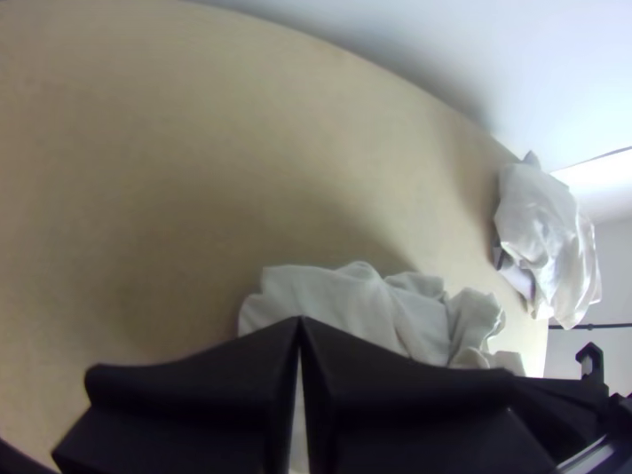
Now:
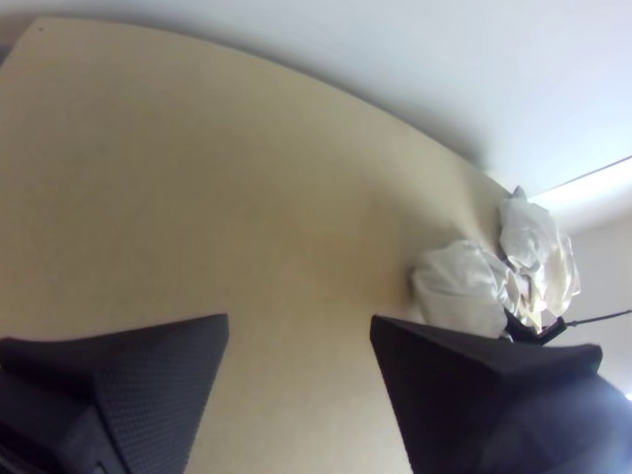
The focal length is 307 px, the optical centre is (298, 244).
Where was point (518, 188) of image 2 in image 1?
[530, 154]
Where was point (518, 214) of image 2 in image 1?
[524, 184]
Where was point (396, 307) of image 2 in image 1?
hidden
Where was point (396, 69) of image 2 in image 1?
out of view
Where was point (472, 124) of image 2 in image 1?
[465, 66]
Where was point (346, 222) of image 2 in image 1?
[181, 181]
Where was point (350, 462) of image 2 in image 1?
out of view
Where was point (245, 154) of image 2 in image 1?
[59, 106]
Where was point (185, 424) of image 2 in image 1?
on the gripper
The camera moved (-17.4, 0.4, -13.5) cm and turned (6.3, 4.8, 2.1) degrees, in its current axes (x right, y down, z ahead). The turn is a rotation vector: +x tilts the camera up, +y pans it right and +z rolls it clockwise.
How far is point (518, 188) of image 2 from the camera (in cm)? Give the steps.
In image 1: (530, 154)
Lens distortion: too large to triangulate
Depth ≈ 69.5 cm
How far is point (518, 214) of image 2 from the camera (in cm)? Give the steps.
In image 1: (524, 184)
Lens distortion: too large to triangulate
Depth ≈ 55.8 cm
